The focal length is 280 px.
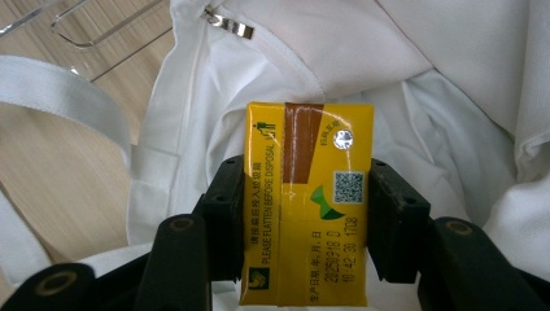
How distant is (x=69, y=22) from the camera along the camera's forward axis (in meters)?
0.204

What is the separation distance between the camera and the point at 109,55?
0.669ft

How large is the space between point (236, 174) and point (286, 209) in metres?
0.018

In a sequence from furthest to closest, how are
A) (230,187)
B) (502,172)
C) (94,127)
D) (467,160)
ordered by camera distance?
(467,160)
(502,172)
(94,127)
(230,187)

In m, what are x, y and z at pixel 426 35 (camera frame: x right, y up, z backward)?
(0.091, 0.072, -0.167)

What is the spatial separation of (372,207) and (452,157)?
0.530ft

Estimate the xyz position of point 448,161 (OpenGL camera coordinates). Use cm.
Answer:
(12.8, -0.4, -20.5)

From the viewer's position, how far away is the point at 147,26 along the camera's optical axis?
0.205m

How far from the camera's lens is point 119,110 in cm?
15.5

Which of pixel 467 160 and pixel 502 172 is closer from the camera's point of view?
pixel 502 172

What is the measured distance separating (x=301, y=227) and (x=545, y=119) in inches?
4.63

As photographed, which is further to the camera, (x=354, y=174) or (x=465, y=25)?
(x=465, y=25)

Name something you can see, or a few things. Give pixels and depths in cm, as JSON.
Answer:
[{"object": "yellow drink carton", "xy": [305, 200], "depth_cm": 8.2}, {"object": "crumpled white cloth bag", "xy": [401, 58], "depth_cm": 17.6}]

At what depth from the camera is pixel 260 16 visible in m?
0.190

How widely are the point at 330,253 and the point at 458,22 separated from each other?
149 millimetres

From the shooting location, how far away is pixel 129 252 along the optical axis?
169mm

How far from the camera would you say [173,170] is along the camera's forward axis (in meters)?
0.198

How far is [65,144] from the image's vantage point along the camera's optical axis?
20.2 cm
